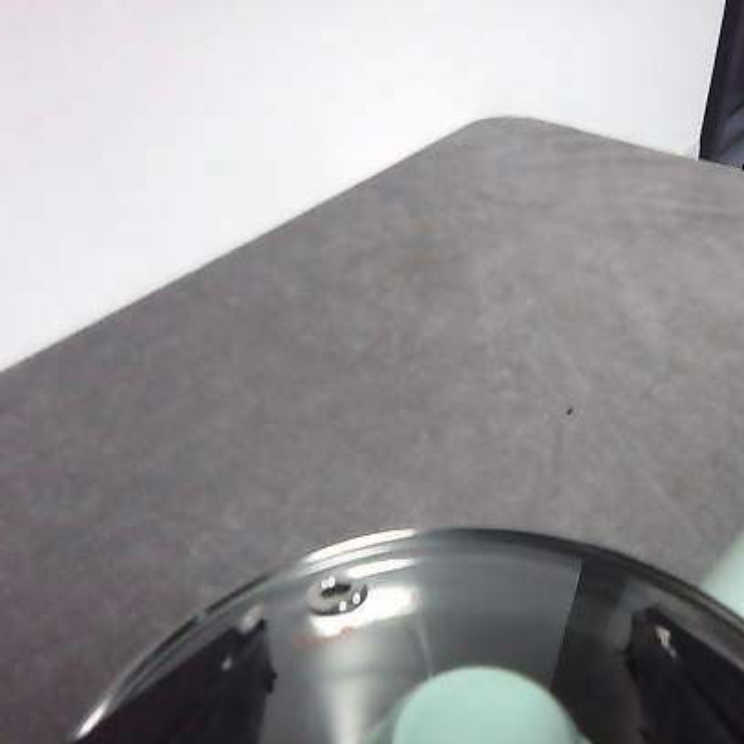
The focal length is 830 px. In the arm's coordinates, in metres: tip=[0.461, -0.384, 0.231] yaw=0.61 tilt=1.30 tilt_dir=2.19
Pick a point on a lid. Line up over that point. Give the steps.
Lid: at (404, 613)
Spot straight below the gripper: (460, 664)
Offset right in the picture: about -0.015 m
Offset up in the picture: about 0.052 m
Picture right, in the arm's axes = (cos(yaw), sin(yaw)) = (cos(0.61), sin(0.61)) = (0.820, 0.573)
Picture up, in the arm's axes = (-sin(yaw), cos(yaw)) = (-0.573, 0.820)
Move = offset right * picture right + offset up * picture up = -0.015 * (0.820, 0.573) + 0.052 * (-0.573, 0.820) = (-0.042, 0.034) m
Target = tip + move = (0.461, -0.384) + (-0.042, 0.034) = (0.419, -0.350) m
Distance to move = sqrt((-0.042)^2 + 0.034^2) = 0.054 m
Lined up before moving (within 0.02 m)? 0.054 >= 0.02, so no
